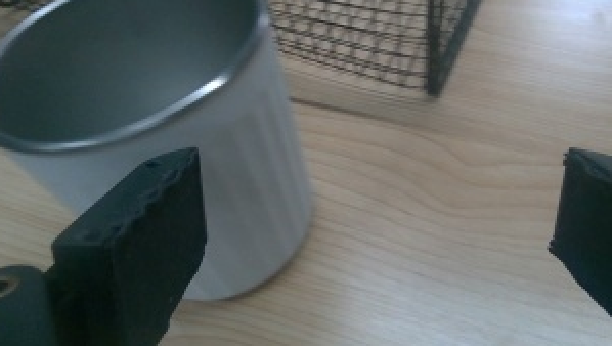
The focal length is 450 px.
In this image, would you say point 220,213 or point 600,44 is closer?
point 220,213

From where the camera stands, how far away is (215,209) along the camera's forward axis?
13.7 centimetres

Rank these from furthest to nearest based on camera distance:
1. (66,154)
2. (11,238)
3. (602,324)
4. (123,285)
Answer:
(11,238) → (602,324) → (66,154) → (123,285)

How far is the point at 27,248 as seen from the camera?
0.727 feet

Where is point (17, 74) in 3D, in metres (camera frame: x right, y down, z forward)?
(-0.092, -0.032, 0.147)

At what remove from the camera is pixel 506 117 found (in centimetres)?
21.9

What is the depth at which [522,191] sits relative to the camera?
19.2cm

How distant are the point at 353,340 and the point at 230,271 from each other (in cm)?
5.2

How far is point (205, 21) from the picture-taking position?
0.553 feet

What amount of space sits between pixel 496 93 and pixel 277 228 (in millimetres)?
145

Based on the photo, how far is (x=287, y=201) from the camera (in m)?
0.163

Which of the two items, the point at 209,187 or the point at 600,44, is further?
the point at 600,44

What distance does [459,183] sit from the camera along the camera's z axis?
20.1cm

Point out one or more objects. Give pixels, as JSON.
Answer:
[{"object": "mug", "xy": [142, 105]}]

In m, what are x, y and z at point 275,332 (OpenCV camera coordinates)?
(-0.011, 0.061, 0.175)

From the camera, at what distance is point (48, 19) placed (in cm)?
15.5

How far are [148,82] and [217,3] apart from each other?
0.049 m

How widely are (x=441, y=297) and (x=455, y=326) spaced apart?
12 mm
